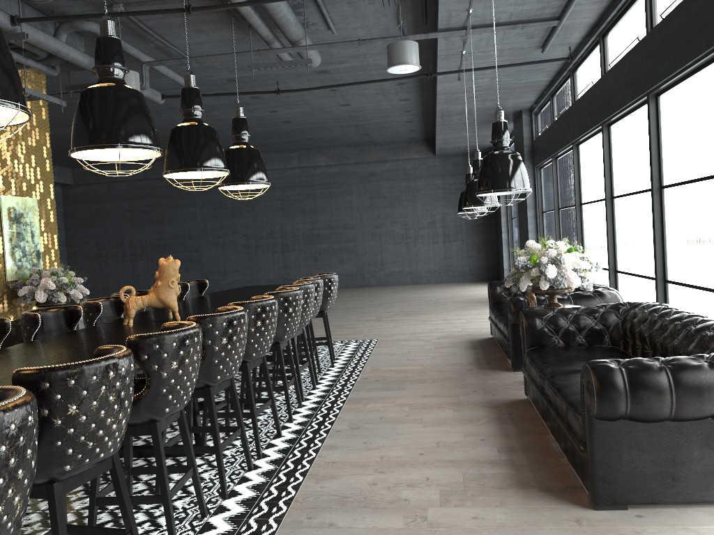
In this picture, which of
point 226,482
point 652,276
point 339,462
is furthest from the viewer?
point 652,276

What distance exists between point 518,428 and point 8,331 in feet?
12.1

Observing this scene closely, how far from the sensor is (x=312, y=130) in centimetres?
1580

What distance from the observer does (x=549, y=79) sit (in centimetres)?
977

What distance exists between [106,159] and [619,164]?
540cm

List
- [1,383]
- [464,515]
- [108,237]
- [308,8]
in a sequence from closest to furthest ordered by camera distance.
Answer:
[1,383] → [464,515] → [308,8] → [108,237]

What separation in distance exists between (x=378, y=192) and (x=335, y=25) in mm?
10779

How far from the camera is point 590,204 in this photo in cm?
837

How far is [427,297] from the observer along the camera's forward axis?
1469 cm

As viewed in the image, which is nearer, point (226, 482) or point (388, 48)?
point (226, 482)

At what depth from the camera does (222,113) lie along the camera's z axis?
13180 millimetres

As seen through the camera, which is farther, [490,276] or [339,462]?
[490,276]

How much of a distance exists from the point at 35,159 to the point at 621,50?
7508mm

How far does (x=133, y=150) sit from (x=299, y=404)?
8.42 feet

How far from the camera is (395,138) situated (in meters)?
18.0

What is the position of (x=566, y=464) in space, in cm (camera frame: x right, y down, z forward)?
(130, 127, 384)

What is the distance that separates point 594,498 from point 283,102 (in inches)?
417

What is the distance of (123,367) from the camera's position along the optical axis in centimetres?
240

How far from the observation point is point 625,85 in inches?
248

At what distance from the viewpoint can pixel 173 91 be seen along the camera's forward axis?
36.4ft

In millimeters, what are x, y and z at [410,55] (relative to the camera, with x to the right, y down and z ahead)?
(566, -2185, 6556)

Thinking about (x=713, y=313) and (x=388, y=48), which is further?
(x=388, y=48)

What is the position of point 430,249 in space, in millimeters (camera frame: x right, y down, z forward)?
(2231, -371, 18755)
